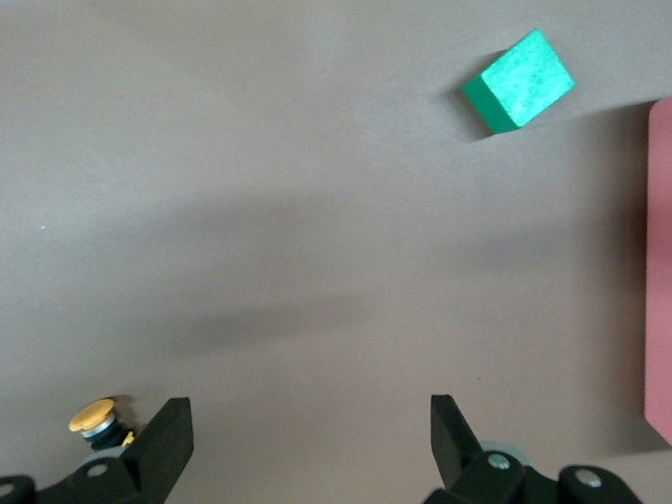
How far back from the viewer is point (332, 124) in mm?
334

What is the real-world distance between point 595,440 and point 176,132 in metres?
0.483

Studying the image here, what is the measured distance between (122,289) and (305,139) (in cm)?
21.2

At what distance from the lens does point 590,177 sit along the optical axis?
34.1 centimetres

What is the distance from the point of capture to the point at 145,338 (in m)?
0.376

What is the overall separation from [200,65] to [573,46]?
299 millimetres

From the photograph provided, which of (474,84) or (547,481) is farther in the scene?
(474,84)

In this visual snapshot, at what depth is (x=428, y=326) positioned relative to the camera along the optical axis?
37.1 centimetres

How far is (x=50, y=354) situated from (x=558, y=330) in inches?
18.65

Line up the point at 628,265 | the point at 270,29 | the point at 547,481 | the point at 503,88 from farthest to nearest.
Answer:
the point at 628,265 → the point at 270,29 → the point at 503,88 → the point at 547,481

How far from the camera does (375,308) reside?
0.368 m

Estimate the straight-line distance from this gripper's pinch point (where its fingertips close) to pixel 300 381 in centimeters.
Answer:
23.0

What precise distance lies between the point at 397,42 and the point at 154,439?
0.316 m

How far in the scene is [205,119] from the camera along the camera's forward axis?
33.4 cm

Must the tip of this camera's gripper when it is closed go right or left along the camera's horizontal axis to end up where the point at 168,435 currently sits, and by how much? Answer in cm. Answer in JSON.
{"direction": "left", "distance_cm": 4.3}

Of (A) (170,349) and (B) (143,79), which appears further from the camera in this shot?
(A) (170,349)

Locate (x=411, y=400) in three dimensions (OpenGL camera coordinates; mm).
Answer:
(69, -141, -388)

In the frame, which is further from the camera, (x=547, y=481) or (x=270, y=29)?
(x=270, y=29)

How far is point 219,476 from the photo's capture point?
40.8cm

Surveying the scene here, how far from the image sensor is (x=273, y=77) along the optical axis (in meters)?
0.327

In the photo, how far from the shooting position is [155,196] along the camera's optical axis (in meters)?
0.348

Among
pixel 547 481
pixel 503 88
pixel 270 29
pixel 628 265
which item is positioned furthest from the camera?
pixel 628 265

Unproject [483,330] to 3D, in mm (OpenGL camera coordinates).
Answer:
(133, -70, -372)

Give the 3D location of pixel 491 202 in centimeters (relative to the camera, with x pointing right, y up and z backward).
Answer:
(13.1, 4.4, -34.7)

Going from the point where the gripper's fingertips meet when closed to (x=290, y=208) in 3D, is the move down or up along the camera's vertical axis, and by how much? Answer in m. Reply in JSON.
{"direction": "up", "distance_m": 0.099}

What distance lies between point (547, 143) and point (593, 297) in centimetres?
14.6

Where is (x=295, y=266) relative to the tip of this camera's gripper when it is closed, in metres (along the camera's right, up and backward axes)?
(-0.027, 0.049, -0.196)
